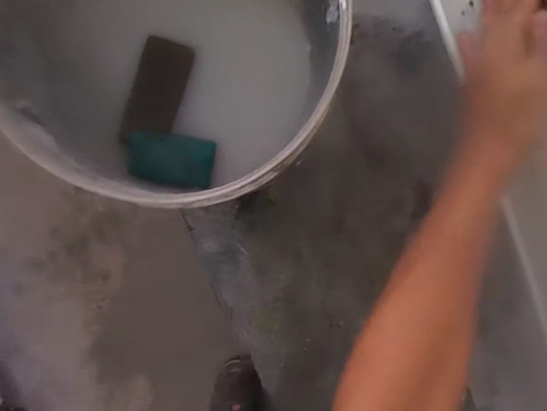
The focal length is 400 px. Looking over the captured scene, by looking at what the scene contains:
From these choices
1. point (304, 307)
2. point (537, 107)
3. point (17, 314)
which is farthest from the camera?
point (17, 314)

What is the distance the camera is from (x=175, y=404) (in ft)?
3.40

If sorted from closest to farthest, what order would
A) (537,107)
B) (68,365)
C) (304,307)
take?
(537,107) → (304,307) → (68,365)

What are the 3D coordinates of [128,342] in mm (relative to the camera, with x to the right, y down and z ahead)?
(-367, 347, 1014)

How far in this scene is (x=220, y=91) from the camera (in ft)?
1.47

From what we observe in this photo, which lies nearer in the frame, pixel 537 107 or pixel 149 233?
pixel 537 107

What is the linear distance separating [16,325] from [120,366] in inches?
10.14

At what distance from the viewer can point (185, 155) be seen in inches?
17.51

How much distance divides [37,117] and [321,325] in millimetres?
479

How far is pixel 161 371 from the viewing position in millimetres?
1038

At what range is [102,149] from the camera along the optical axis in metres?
0.43

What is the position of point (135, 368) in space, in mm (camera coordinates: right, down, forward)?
(-351, 414, 1018)

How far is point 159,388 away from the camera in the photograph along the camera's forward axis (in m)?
1.03

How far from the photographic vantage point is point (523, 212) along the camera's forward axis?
19.08 inches

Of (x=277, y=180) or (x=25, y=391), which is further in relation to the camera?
(x=25, y=391)

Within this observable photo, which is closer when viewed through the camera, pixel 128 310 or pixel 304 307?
pixel 304 307

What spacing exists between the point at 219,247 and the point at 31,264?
67.0 centimetres

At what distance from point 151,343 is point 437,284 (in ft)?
2.98

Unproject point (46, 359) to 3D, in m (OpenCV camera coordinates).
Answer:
(-0.567, 0.383, 1.001)

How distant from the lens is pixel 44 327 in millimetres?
995

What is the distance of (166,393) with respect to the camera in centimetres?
103.4

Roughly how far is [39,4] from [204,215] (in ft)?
1.10

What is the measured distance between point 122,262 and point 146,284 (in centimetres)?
8.4
